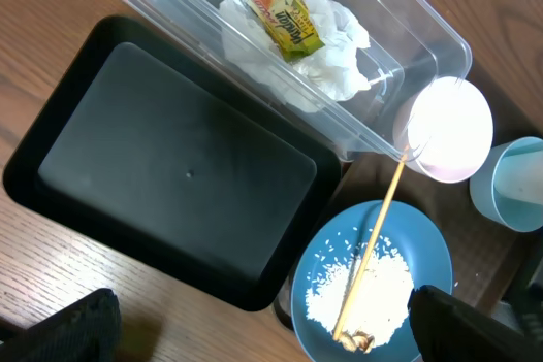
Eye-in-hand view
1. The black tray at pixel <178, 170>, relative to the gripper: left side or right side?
left
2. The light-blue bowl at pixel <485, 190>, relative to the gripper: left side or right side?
right
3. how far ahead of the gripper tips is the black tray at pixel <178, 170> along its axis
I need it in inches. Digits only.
9.9
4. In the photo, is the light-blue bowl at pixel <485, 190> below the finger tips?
no
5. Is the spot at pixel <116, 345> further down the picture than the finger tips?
yes
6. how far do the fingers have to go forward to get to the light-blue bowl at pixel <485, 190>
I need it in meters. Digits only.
0.305
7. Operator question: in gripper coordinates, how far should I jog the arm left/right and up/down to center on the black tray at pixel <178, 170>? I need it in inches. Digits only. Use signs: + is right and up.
(-3.5, -2.7)
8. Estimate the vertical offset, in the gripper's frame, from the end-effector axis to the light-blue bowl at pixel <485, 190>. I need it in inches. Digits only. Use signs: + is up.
-4.6
